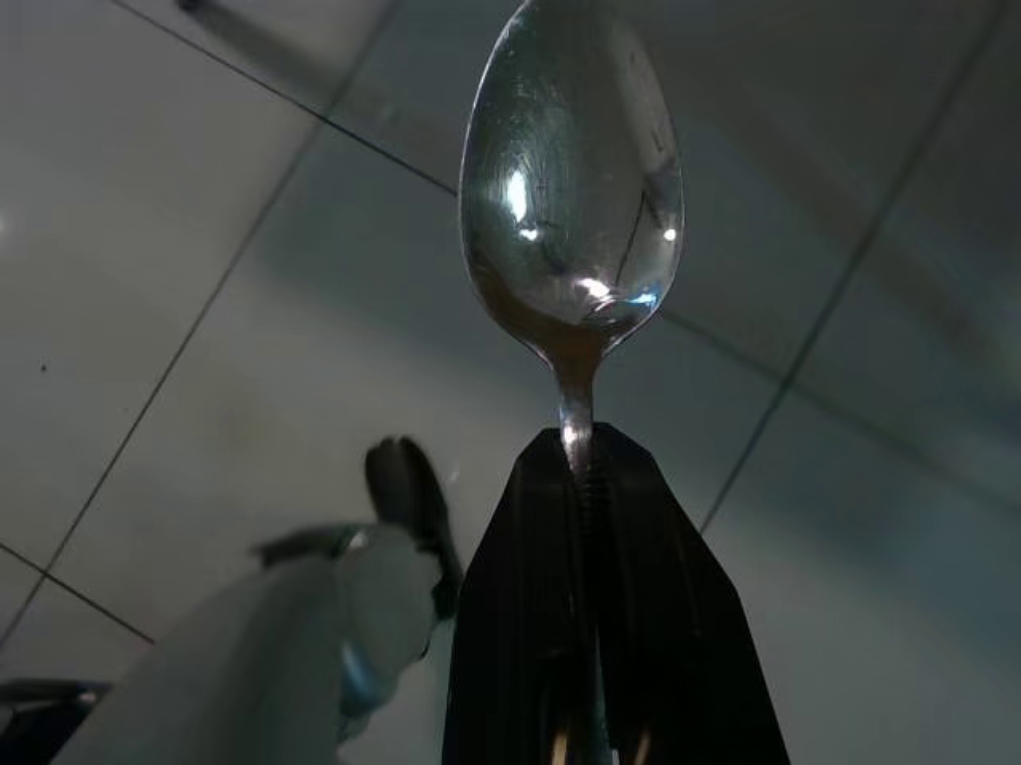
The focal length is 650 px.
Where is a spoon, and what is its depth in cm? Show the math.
Pixel: (570, 174)
Endpoints: (461, 240), (681, 240)
Size in the image = 681 − 461 = 220 px
Real size ≈ 4.1 cm
Depth = focal length × real size / size in the image = 650 × 4.1 / 220 = 12.1 cm
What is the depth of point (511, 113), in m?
0.116
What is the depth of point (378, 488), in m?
0.681
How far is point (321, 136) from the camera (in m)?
0.745
